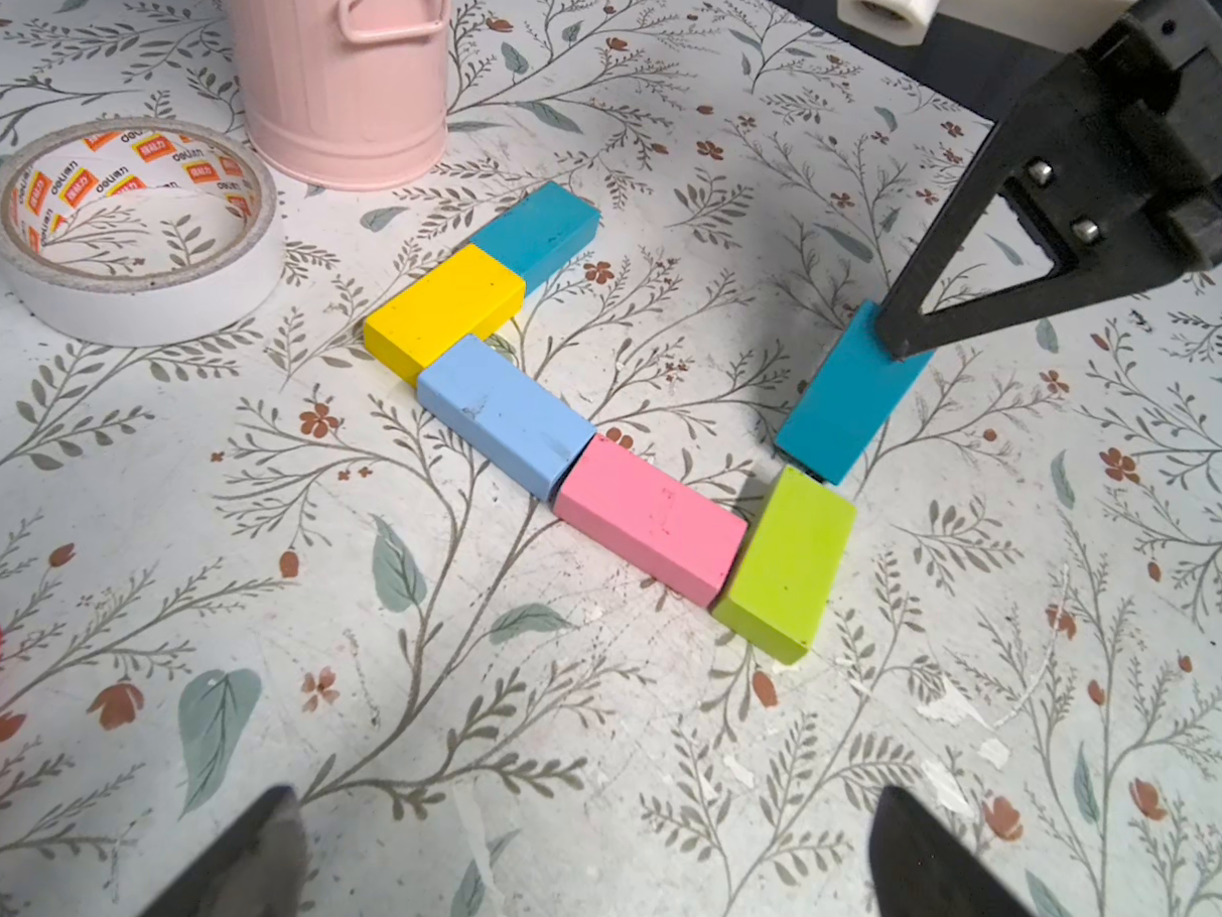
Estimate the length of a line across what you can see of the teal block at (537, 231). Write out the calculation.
Physical span ~ 3.4 cm
Opposite edges: (518, 204), (563, 265)
Span in the image = sqrt((563 - 518)**2 + (265 - 204)**2) = 76 px
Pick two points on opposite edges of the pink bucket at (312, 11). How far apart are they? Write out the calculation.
Physical span ~ 8.4 cm
Opposite edges: (227, 10), (451, 15)
Span in the image = sqrt((451 - 227)**2 + (15 - 10)**2) = 224 px
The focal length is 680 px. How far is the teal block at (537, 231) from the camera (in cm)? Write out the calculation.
Depth = focal length * physical span / span in the image = 680 * 3.4 / 76 = 30.4 cm
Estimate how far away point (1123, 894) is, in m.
0.20
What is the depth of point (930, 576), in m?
0.26
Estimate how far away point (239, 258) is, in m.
0.24
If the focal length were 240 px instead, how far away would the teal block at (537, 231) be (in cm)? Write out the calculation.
Depth = focal length * physical span / span in the image = 240 * 3.4 / 76 = 10.7 cm
